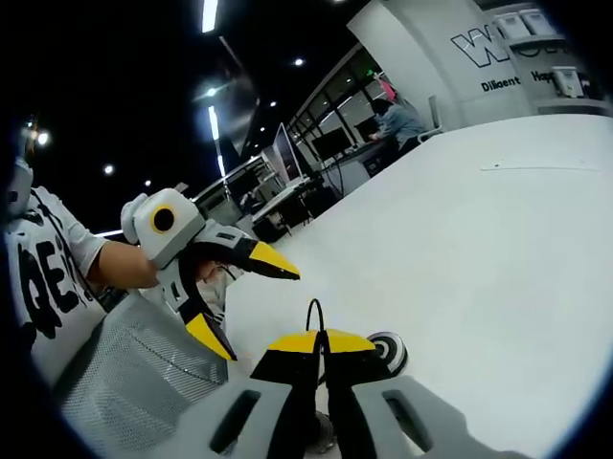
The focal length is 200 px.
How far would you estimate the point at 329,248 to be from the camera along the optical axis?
0.399 m

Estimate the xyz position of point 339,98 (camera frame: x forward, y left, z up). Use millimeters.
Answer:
(3346, -467, 2710)

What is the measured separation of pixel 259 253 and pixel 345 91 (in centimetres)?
410.4

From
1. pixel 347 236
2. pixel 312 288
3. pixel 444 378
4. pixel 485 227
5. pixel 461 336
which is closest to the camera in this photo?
pixel 444 378

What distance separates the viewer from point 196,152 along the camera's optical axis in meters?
3.287

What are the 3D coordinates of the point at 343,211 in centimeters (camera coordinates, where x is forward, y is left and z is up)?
(55.6, -7.6, 6.2)

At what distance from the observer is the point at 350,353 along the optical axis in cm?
7.6

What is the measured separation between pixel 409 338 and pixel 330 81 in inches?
171.48

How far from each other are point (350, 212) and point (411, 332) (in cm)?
39.6

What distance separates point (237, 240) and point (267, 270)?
45mm

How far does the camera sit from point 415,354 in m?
0.127

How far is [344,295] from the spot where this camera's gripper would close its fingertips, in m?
0.127

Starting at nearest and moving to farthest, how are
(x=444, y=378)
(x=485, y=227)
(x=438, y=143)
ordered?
(x=444, y=378) < (x=485, y=227) < (x=438, y=143)

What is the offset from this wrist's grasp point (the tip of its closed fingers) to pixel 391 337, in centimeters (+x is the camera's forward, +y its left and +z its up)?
(1.1, -5.5, -1.9)

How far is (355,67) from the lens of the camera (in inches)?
102.70

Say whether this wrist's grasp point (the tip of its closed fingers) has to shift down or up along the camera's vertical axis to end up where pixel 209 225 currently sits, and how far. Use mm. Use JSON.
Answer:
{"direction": "up", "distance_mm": 72}

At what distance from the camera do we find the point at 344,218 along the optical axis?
1.650 feet

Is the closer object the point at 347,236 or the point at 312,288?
the point at 312,288

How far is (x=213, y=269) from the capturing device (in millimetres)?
242

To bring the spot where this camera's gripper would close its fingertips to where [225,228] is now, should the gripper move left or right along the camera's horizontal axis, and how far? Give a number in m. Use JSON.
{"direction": "left", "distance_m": 0.101}

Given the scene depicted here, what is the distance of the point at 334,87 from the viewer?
10.612 feet

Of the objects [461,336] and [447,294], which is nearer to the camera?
[461,336]

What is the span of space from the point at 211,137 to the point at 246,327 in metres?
3.935

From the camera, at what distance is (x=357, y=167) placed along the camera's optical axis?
195.8 centimetres

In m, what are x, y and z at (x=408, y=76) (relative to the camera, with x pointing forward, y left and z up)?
(1.532, -1.007, 1.717)

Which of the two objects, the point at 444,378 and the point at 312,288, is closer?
the point at 444,378

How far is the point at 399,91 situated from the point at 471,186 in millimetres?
2238
